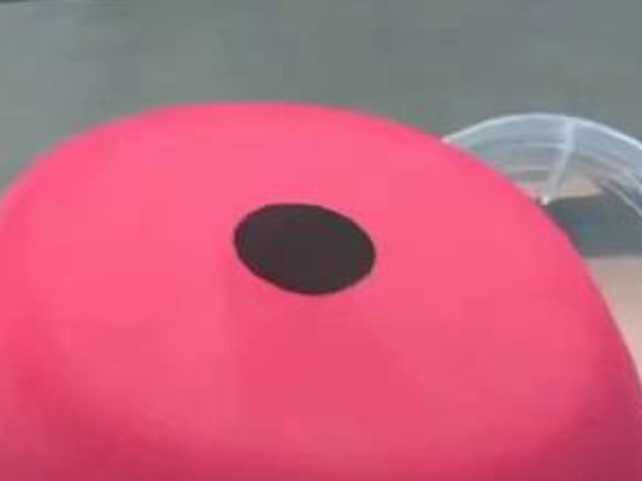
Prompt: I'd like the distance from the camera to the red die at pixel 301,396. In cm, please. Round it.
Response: 7 centimeters

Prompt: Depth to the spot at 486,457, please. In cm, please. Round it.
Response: 7 centimeters

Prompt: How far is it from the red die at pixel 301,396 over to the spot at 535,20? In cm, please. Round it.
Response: 181 centimeters

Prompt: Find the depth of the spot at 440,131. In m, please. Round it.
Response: 1.55 meters

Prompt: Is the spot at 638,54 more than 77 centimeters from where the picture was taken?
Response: yep

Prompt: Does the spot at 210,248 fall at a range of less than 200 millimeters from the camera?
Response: yep

